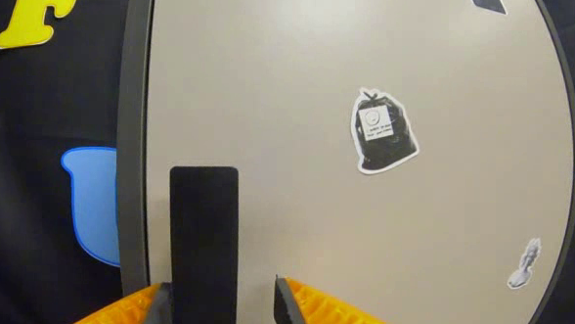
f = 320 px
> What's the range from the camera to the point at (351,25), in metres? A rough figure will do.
0.18
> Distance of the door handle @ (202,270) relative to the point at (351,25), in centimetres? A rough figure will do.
18
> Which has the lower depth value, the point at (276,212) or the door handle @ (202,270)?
door handle @ (202,270)
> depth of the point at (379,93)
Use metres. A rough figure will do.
0.18
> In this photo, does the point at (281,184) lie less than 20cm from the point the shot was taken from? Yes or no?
Yes
